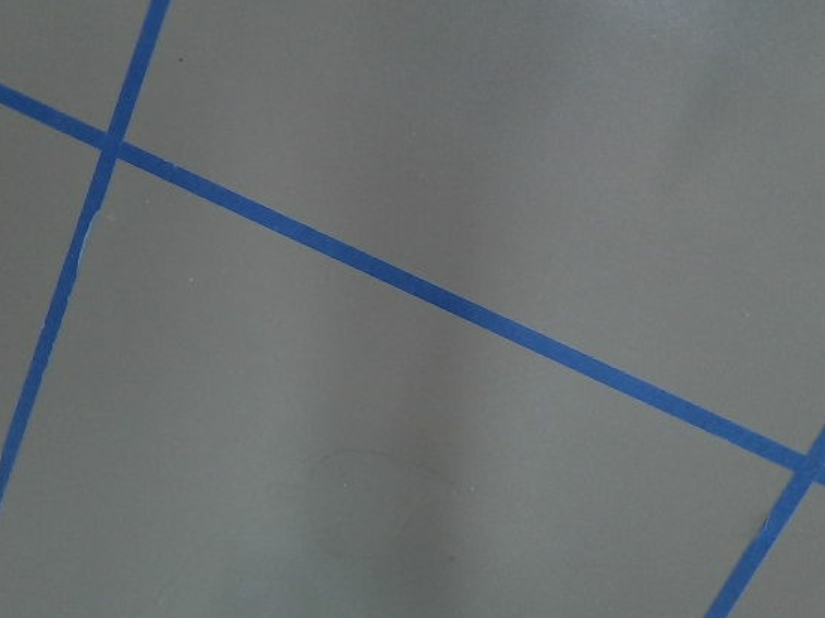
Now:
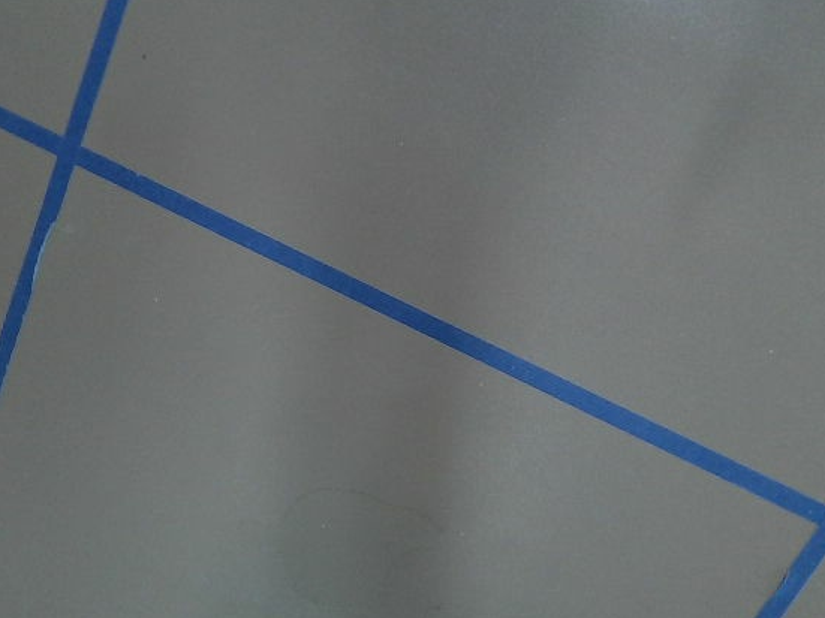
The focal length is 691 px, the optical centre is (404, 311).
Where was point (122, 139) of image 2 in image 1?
[160, 135]
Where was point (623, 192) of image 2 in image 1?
[613, 174]
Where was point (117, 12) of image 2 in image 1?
[156, 20]
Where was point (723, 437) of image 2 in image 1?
[707, 393]
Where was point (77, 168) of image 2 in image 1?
[119, 161]
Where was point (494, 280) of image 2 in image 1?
[499, 255]
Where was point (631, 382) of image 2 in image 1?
[623, 345]
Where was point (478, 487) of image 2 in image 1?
[487, 445]
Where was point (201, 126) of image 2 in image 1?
[233, 121]
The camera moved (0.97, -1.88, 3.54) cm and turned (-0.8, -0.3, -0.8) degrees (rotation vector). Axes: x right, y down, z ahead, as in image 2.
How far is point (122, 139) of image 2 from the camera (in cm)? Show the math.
In image 1: (160, 135)
Lens distortion: small
Corrected for the turn = (160, 135) rotated by (0.8, 0.3, 0.8) degrees = (166, 122)
Parallax in x = 166 - 122 = 44 px
Pixels from centre = 166 - 404 = -238 px
Depth = (focal length · move right - pixels from centre · move ahead) / parallax = (691 · 0.97 - (-238) · 3.54) / 44 = (670.27 - (-842.52)) / 44 = 1512.79 / 44 = 34.4 cm
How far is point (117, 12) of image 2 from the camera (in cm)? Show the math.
In image 1: (156, 20)
Lens distortion: small
Corrected for the turn = (156, 20) rotated by (0.8, 0.3, 0.8) degrees = (163, 6)
Parallax in x = 163 - 117 = 46 px
Pixels from centre = 163 - 404 = -241 px
Depth = (focal length · move right - pixels from centre · move ahead) / parallax = (691 · 0.97 - (-241) · 3.54) / 46 = (670.27 - (-853.14)) / 46 = 1523.41 / 46 = 33.1 cm
